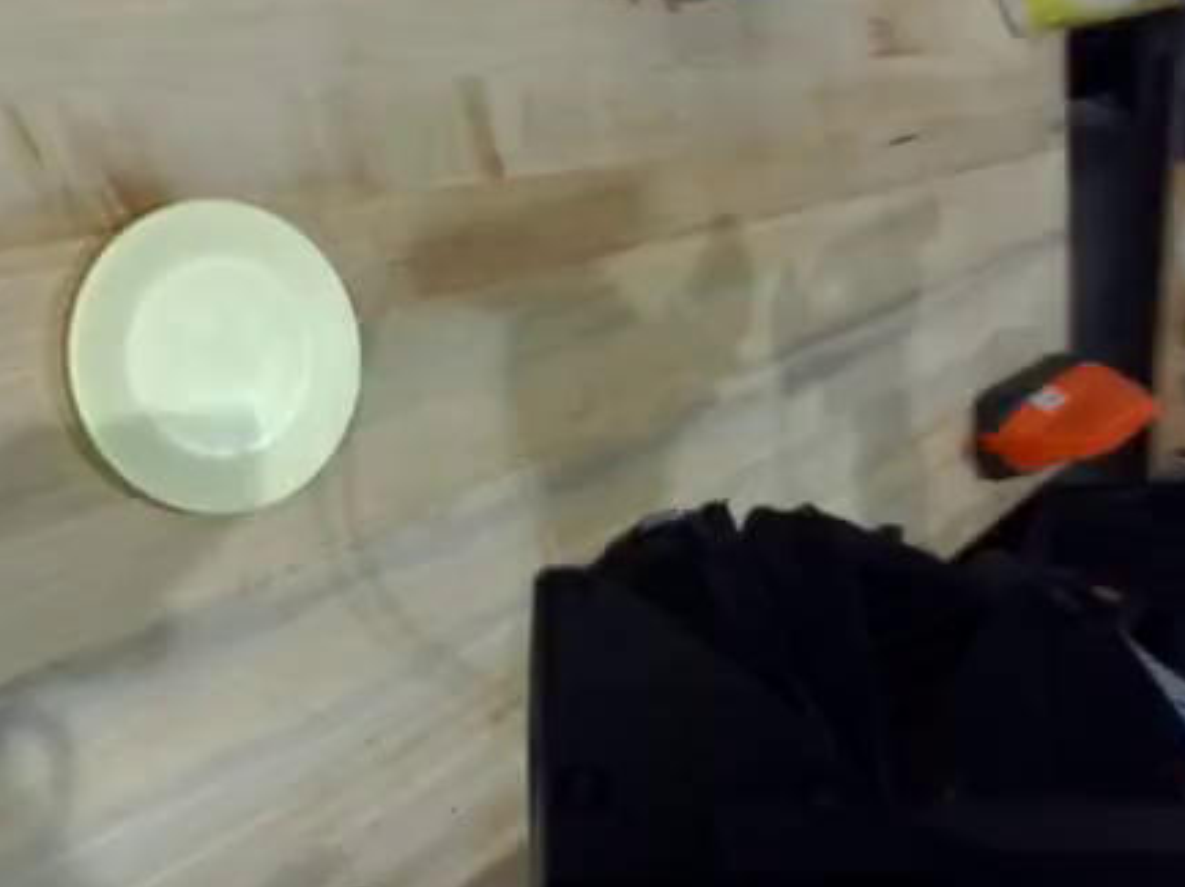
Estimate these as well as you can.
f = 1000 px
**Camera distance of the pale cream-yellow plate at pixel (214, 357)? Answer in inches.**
14.6 inches

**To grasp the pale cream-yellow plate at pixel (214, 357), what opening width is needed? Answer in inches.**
4.5 inches

